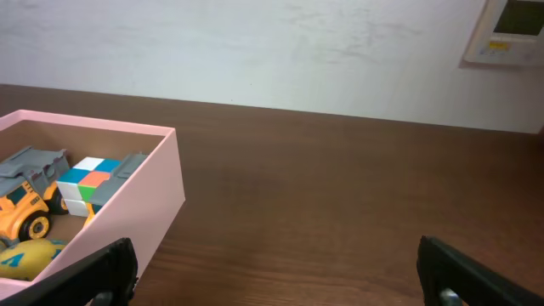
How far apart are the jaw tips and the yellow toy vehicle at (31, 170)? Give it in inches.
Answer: It's 11.9 in.
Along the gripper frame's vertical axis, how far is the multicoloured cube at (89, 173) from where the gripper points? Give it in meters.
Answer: Go 0.076 m down.
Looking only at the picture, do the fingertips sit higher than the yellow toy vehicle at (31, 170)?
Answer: No.
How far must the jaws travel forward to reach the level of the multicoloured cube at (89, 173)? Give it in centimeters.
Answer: 19.1 cm ahead.
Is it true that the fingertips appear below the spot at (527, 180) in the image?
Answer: Yes.
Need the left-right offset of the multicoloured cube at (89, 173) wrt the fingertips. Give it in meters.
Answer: Probably 0.200 m to the left.
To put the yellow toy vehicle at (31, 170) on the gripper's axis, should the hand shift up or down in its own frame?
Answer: Go down.
